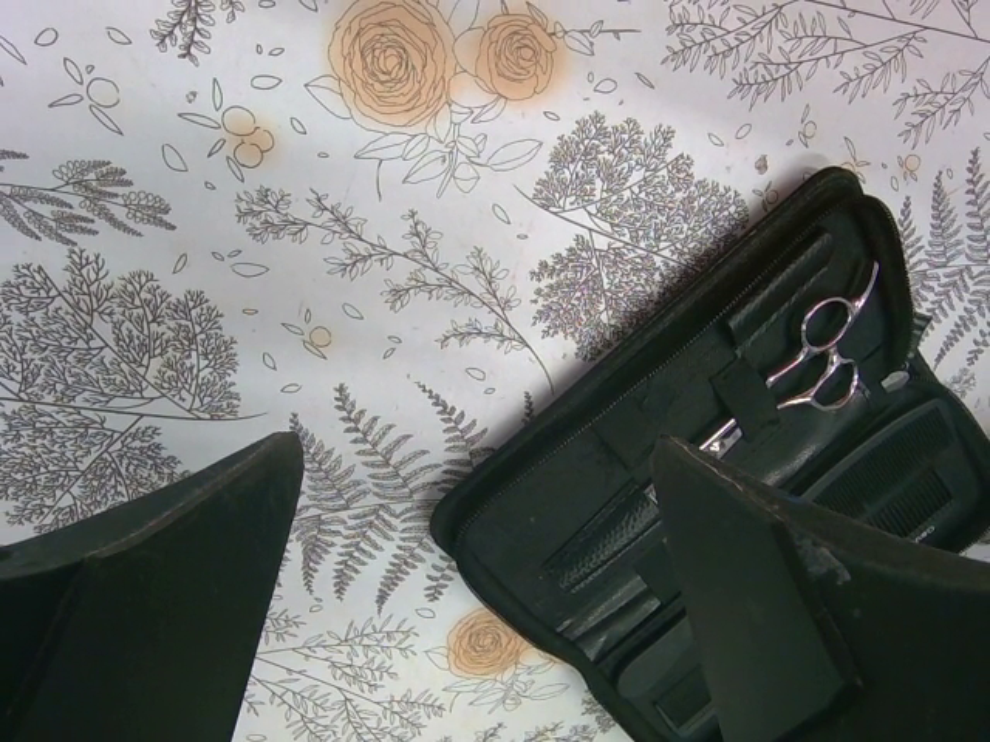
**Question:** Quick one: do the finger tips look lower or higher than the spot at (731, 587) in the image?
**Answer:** higher

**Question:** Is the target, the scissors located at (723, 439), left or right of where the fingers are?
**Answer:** right

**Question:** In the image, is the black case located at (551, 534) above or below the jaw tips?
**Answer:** below

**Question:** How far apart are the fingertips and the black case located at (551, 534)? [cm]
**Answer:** 11.6

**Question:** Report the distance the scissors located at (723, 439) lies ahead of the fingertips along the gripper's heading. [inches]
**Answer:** 2.4

